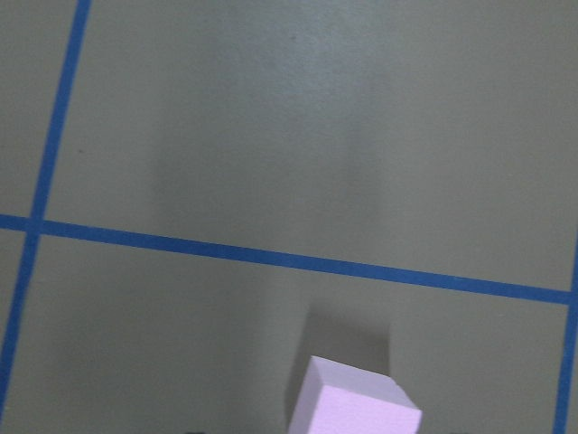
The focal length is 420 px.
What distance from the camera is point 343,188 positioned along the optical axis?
30.7 cm

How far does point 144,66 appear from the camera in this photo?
29.9cm

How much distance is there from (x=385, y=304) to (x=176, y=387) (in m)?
0.160

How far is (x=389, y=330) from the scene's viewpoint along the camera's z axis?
1.006 feet

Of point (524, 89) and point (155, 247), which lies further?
point (524, 89)

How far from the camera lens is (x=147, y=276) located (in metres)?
0.294

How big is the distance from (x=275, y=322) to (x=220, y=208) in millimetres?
91

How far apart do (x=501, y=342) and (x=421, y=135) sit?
6.58 inches

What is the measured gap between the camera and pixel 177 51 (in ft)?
0.988

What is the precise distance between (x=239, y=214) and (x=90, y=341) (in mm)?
135

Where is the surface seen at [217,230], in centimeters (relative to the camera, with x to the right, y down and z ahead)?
(-5.2, 1.0, 29.9)

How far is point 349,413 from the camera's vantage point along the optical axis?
0.232 m

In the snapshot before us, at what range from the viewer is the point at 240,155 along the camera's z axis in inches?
11.89

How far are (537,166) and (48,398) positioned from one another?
0.394 metres

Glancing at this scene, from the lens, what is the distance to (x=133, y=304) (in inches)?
11.52

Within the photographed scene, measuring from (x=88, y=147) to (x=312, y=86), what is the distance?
6.55 inches

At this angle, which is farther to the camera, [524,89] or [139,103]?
[524,89]

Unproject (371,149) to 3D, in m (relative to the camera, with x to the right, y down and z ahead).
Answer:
(0.061, -0.049, 0.310)

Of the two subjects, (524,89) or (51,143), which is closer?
(51,143)

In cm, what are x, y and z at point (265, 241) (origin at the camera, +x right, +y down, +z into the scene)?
(-1.7, 1.9, 30.1)

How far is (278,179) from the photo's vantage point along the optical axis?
0.304m
